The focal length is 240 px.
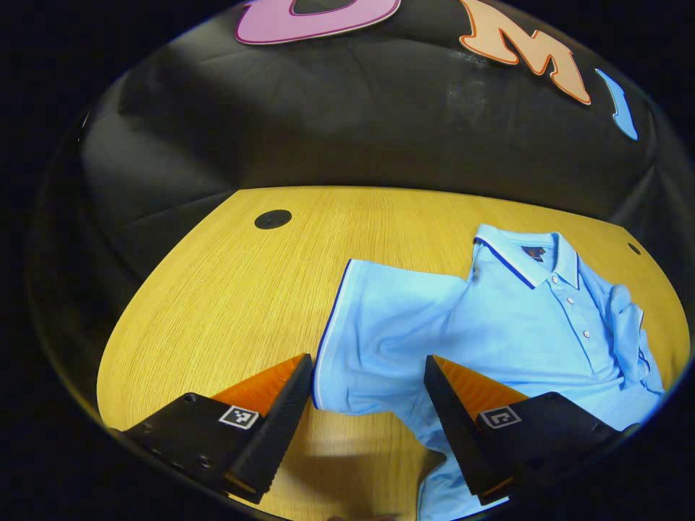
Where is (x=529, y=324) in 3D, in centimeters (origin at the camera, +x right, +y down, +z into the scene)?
(15.8, 6.4, 15.0)

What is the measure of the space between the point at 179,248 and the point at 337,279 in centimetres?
24.0

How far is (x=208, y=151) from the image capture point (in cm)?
32.4

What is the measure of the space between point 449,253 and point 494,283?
0.062m

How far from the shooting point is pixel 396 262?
0.737ft

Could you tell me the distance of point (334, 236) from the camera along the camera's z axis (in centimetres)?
26.4

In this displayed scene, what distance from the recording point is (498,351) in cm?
13.6

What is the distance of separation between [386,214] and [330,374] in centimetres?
23.7

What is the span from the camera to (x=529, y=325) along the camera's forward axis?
0.148 metres

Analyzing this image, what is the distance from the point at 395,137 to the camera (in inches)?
12.10

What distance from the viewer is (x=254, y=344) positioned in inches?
6.19

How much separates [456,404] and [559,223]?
0.450 m

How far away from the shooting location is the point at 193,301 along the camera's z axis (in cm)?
19.2

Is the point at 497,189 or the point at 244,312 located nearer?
the point at 244,312

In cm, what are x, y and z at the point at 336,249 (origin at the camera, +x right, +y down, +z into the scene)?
(-1.2, -1.4, 24.5)

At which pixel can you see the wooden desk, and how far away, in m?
(232, 289), 0.203 m

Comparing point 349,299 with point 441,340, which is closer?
point 441,340

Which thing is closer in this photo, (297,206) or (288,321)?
(288,321)
